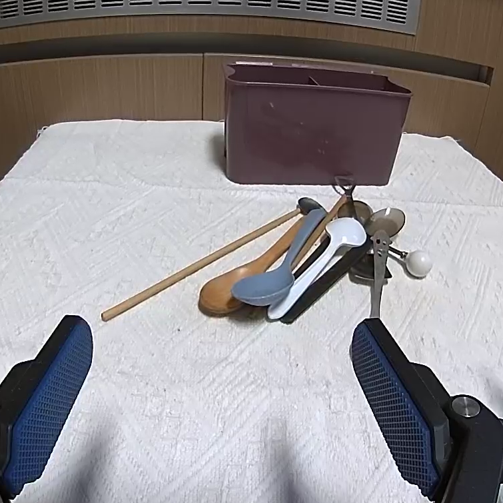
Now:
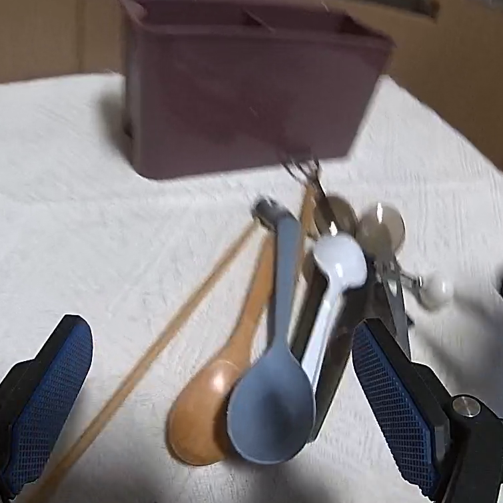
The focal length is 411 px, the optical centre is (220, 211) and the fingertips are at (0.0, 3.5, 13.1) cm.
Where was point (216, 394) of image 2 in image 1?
[234, 282]
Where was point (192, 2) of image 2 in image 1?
[271, 69]
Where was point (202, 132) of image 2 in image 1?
[273, 157]
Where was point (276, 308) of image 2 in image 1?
[290, 250]
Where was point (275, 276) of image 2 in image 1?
[296, 235]
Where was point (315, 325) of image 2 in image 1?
[314, 262]
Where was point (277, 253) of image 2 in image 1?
[302, 225]
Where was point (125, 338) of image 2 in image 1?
[193, 253]
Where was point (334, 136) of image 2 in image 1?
[371, 165]
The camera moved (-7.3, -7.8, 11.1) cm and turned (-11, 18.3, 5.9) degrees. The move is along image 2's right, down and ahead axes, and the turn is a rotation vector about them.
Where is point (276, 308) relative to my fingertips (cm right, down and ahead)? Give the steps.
In image 1: (290, 250)
Lens distortion: small
Without the rotation = (290, 250) rotated by (11, -18.3, -5.9) degrees = (157, 170)
Parallax in y = 170 - 308 = -138 px
Pixels from centre = 170 - 211 = -41 px
Depth = (focal length × move down - pixels from centre × move ahead) / parallax = (411 × (-7.8) - (-41) × 11.1) / (-138) = (-3205.8 - (-455.1)) / (-138) = -2750.7 / (-138) = 19.9 cm
Right of the camera = (x - centre x) × depth / focal length = (276 - 220) × 19.9 / 411 = 2.7 cm
Down from the camera = (y - centre y) × depth / focal length = (308 - 211) × 19.9 / 411 = 4.7 cm
From the fingertips = (right, down, depth) - fingertips = (2.7, 4.7, 19.9) - (0.0, 3.5, 13.1) = (2.7, 1.2, 6.8) cm
If I closed now, would that point be between the fingertips? no
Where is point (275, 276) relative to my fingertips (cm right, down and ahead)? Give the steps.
In image 1: (296, 235)
Lens distortion: small
Without the rotation = (296, 235) rotated by (11, -18.3, -5.9) degrees = (161, 154)
Parallax in y = 154 - 276 = -122 px
Pixels from centre = 154 - 211 = -57 px
Depth = (focal length × move down - pixels from centre × move ahead) / parallax = (411 × (-7.8) - (-57) × 11.1) / (-122) = (-3205.8 - (-632.7)) / (-122) = -2573.1 / (-122) = 21.1 cm
Right of the camera = (x - centre x) × depth / focal length = (275 - 220) × 21.1 / 411 = 2.8 cm
Down from the camera = (y - centre y) × depth / focal length = (276 - 211) × 21.1 / 411 = 3.3 cm
From the fingertips = (right, down, depth) - fingertips = (2.8, 3.3, 21.1) - (0.0, 3.5, 13.1) = (2.8, -0.2, 8.0) cm
If I closed now, would that point be between the fingertips? no
